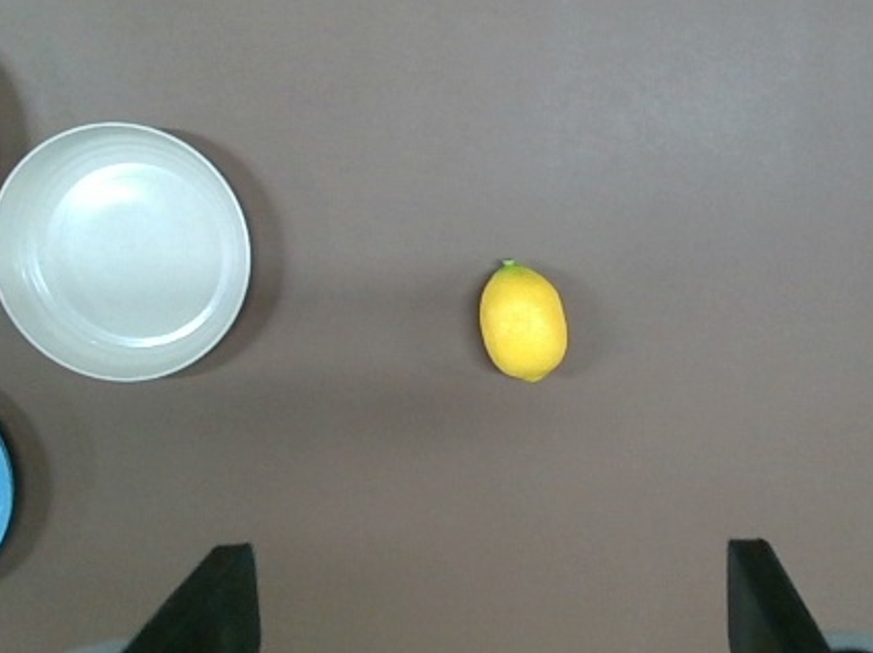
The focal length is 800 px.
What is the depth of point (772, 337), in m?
0.642
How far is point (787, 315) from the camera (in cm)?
64.1
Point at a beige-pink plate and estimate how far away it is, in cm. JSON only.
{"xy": [121, 253], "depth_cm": 62.3}
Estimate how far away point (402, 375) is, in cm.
64.2
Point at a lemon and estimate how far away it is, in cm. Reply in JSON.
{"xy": [522, 321], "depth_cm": 57.9}
